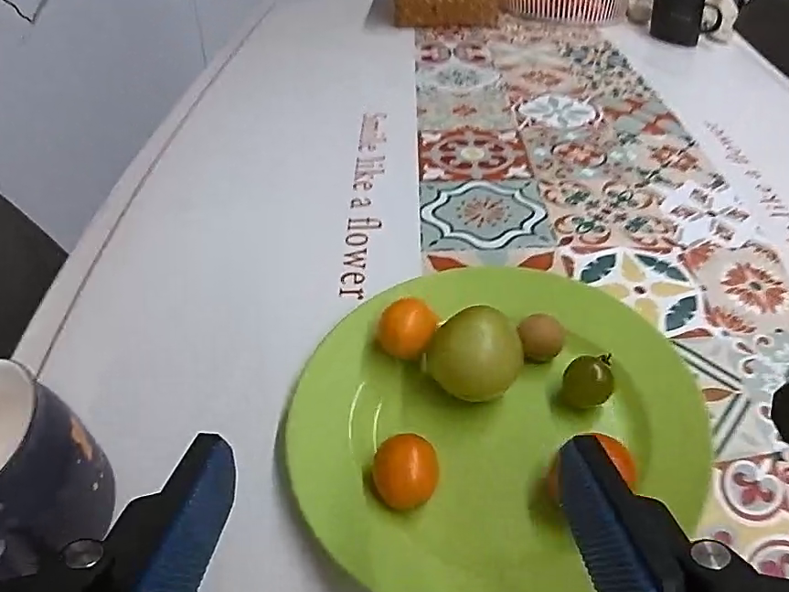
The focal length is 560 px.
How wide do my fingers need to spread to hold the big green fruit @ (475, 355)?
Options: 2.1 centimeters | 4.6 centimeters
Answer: 4.6 centimeters
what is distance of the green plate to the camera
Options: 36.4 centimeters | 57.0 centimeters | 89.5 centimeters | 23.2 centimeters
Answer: 23.2 centimeters
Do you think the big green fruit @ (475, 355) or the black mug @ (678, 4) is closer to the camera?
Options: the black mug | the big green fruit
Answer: the big green fruit
